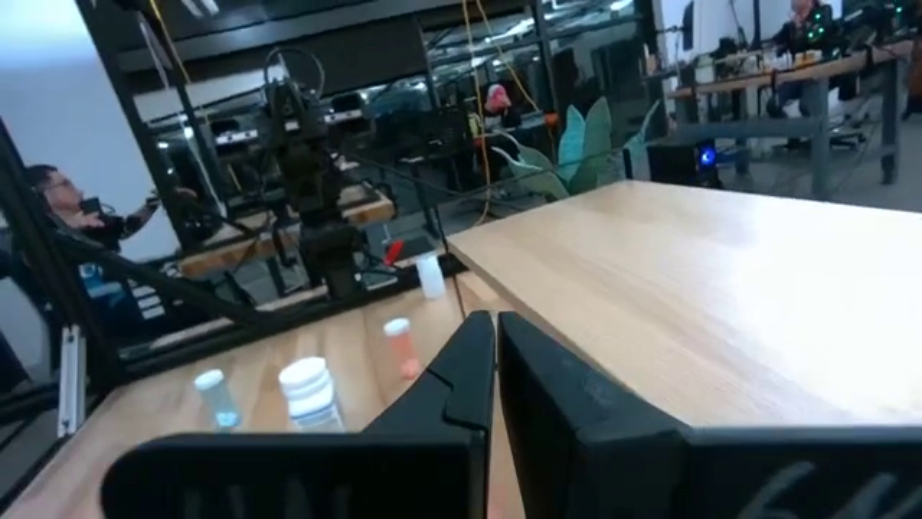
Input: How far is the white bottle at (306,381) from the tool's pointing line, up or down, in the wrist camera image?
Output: Down by 17.5 centimeters
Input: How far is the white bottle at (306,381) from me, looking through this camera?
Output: ~38.5 centimeters
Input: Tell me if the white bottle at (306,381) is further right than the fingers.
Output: No
